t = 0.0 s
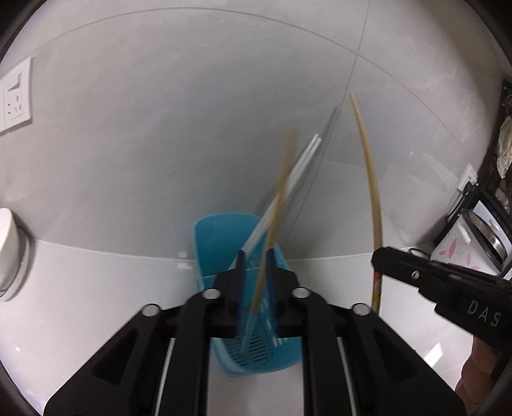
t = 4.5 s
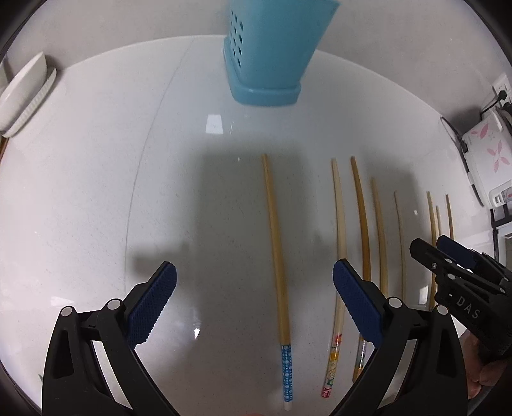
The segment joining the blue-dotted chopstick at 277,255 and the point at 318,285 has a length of 1.6 inches.
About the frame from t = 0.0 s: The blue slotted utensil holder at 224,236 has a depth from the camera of 8.5 inches.
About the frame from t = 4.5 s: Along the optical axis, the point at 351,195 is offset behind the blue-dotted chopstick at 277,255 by 1.0 inches.
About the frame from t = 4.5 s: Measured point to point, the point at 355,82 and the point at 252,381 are 15.6 inches apart.
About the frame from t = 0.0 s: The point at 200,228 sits 7.6 inches from the camera.
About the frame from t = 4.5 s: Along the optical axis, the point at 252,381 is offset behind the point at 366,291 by 1.6 inches.
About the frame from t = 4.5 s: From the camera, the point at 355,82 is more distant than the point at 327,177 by 2.5 inches.
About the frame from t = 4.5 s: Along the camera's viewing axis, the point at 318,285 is 5.6 inches out.
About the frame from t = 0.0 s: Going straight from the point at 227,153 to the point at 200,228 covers 3.1 inches.
